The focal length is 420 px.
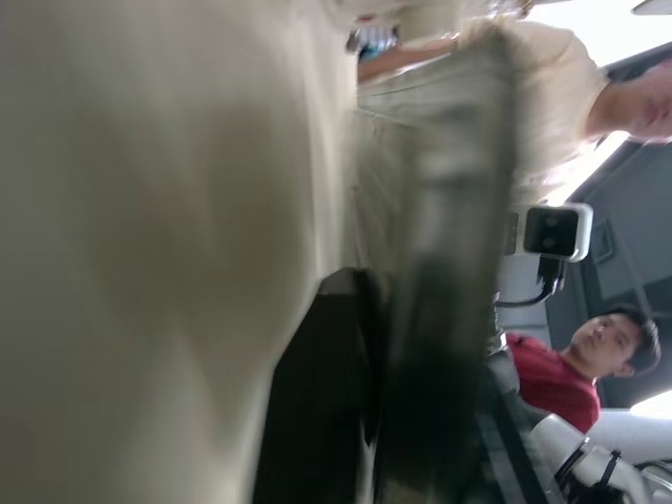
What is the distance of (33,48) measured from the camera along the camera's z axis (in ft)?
0.213

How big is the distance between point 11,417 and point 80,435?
0.027 m

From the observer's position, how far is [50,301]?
0.261ft

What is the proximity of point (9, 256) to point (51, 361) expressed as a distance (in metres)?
0.028

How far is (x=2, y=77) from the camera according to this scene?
6.1 cm

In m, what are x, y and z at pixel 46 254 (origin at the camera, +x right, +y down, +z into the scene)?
(-0.048, 0.000, 0.067)

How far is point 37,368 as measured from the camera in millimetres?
76

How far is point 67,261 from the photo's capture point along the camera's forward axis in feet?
0.241

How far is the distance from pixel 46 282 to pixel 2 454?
0.026m

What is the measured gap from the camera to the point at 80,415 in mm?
85

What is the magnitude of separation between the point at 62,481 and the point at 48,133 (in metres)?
0.062

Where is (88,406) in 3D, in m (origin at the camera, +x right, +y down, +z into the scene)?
(-0.053, 0.033, 0.087)

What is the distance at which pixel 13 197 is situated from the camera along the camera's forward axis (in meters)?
0.062

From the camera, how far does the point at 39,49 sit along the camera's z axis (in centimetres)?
6.6

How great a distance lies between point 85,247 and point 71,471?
1.82 inches

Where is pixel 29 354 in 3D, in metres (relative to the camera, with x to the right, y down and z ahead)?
(-0.047, 0.015, 0.062)

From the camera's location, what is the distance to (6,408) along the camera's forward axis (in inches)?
2.44
